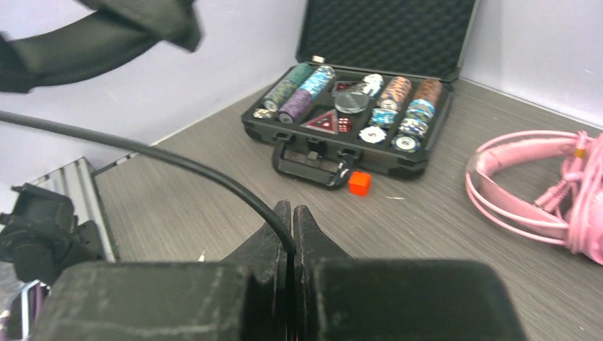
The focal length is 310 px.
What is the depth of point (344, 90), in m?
0.558
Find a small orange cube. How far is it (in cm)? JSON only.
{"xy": [358, 182], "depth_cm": 45.3}
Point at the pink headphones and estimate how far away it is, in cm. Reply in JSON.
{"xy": [572, 229], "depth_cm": 31.4}
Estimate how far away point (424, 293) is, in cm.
3.2
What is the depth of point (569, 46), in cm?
48.6
